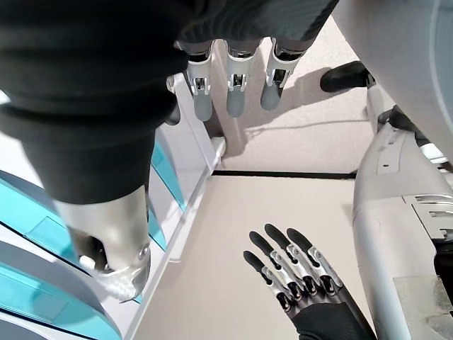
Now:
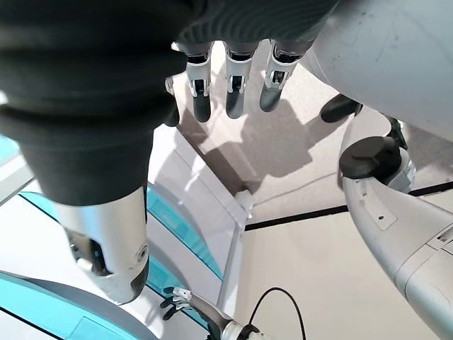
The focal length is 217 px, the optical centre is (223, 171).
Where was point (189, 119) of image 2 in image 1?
hidden
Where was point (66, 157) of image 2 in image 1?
on the gripper
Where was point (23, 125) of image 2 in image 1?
on the gripper
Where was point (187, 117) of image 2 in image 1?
hidden
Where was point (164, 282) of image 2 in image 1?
hidden
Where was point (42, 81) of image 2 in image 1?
on the gripper
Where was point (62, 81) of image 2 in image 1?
on the gripper
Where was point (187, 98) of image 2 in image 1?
hidden
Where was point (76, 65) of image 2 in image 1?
on the gripper
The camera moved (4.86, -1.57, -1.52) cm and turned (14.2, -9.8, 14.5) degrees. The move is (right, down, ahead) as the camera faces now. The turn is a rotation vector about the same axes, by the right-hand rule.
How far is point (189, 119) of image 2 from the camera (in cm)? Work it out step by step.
In image 1: hidden, so can't triangulate
Estimated depth ≈ 82.8 cm
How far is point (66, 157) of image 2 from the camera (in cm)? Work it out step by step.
In image 1: it moves with the camera, so can't triangulate
Estimated depth ≈ 5.3 cm
